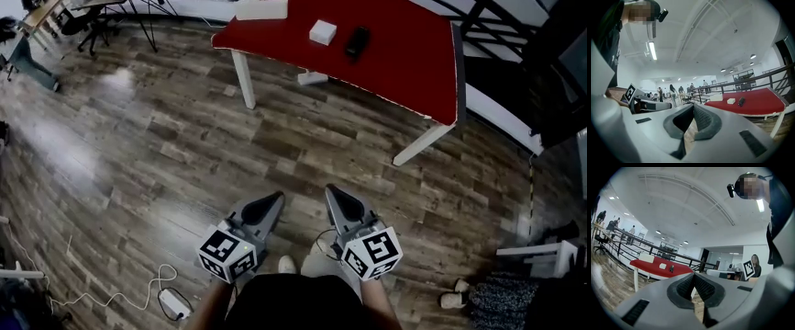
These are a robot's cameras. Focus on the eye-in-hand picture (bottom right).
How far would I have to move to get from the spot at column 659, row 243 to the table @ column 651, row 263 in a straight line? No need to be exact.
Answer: 6.9 m.
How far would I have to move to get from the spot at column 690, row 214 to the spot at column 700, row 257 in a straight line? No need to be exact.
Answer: 3.8 m.
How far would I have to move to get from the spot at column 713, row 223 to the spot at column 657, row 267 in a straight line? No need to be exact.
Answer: 3.6 m.
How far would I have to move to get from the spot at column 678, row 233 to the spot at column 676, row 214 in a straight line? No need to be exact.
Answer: 2.8 m.
